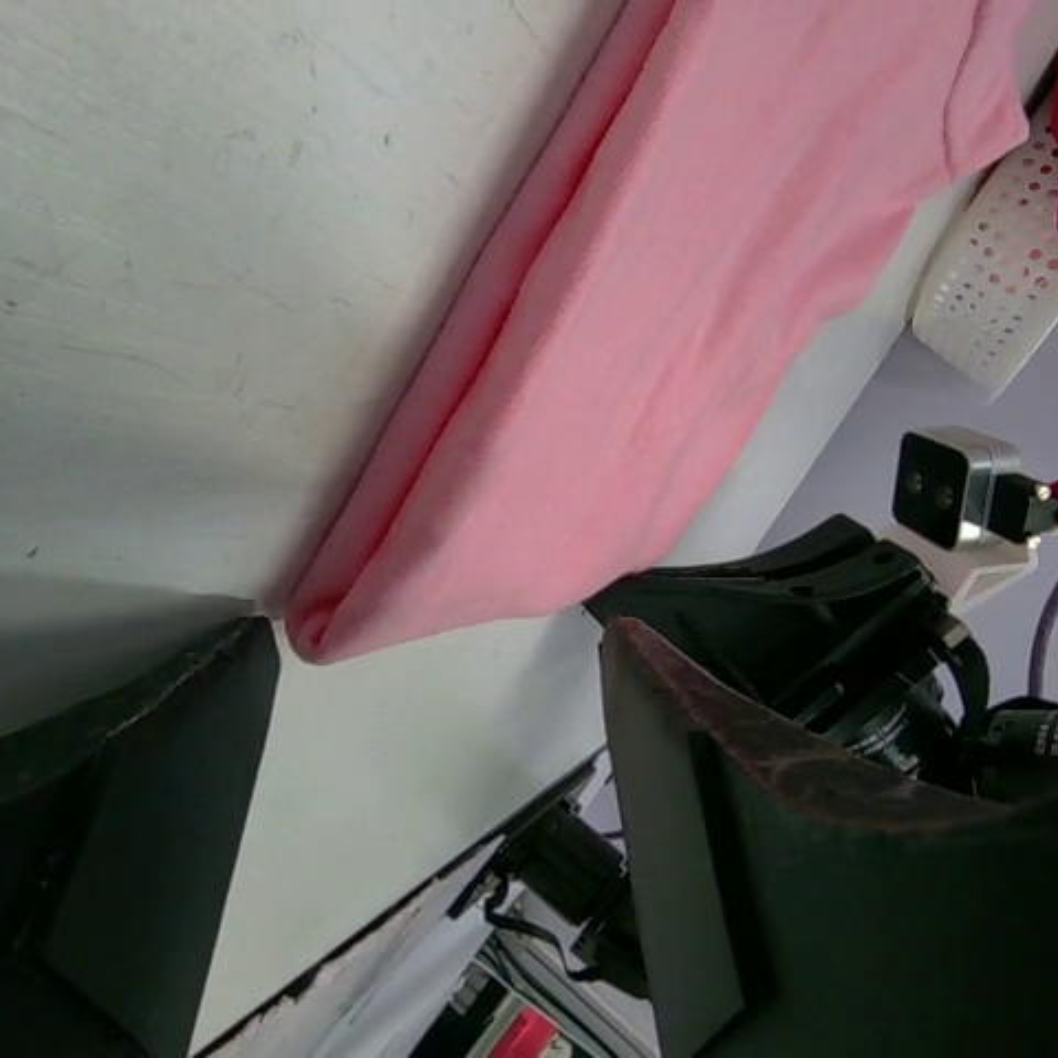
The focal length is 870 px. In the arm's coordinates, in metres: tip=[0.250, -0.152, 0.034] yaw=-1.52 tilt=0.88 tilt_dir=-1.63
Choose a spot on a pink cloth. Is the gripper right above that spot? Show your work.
Pink cloth: at (728, 181)
Going straight down, the gripper lands at: (393, 608)
Offset right in the image ~ 0.098 m
Offset up in the image ~ 0.035 m
Image right, in the arm's axes = (cos(yaw), sin(yaw)) = (cos(-1.52), sin(-1.52)) = (0.051, -0.999)
Image up, in the arm's axes = (-sin(yaw), cos(yaw)) = (0.999, 0.051)
Move = offset right * image right + offset up * image up = 0.098 * (0.051, -0.999) + 0.035 * (0.999, 0.051) = (0.040, -0.096) m
New position = tip + move = (0.250, -0.152) + (0.040, -0.096) = (0.290, -0.248) m
Distance to move = sqrt(0.040**2 + (-0.096)**2) = 0.104 m
Lined up (within 0.02 m)? 0.104 >= 0.02, so no
